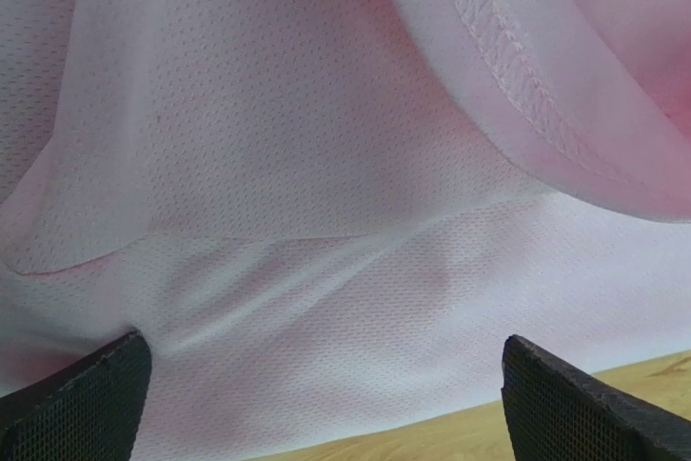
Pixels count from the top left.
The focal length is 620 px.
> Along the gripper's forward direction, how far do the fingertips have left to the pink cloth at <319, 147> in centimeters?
2.0 centimetres
